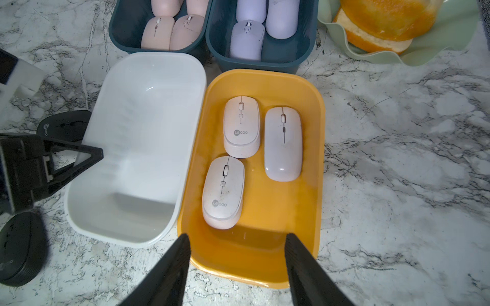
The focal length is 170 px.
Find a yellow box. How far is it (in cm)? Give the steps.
Location: (316, 185)
Opposite edges: (190, 163), (322, 189)
Apparent span = sqrt((322 - 190)^2 + (189 - 163)^2) = 135 px
Actual span: about 16.0 cm
Distance from the camera = focal length * actual span / apparent span = 170 * 16.0 / 135 = 20.1 cm
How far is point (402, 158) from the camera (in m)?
0.262
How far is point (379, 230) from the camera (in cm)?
24.2
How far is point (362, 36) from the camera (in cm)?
28.0
